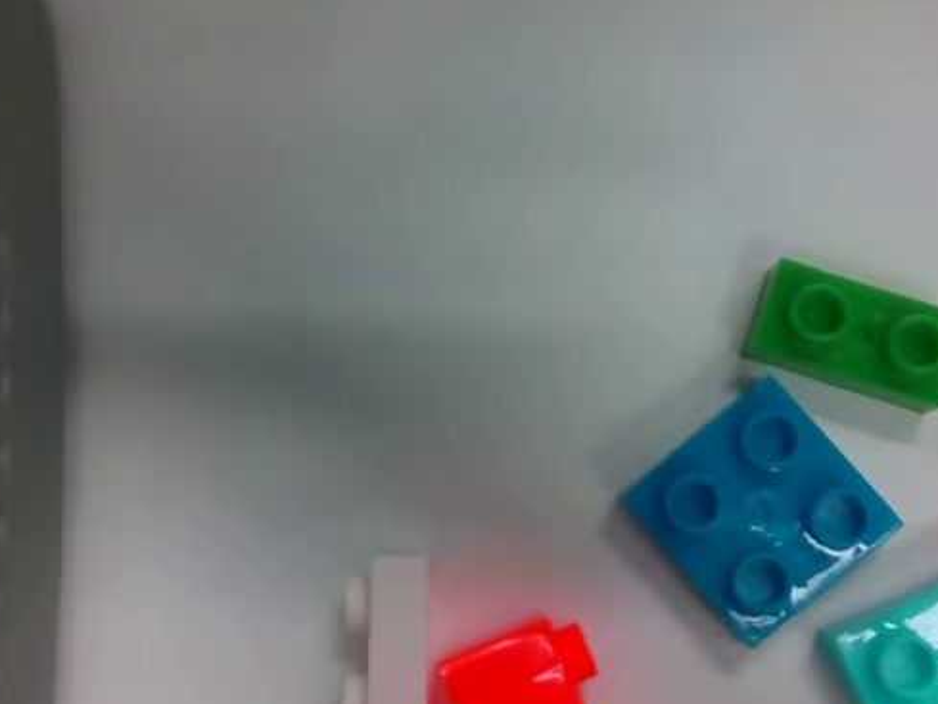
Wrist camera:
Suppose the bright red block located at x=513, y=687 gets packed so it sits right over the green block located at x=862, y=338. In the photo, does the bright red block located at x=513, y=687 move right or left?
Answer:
Right
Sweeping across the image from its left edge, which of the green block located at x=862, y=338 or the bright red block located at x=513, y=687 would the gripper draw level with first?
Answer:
The bright red block
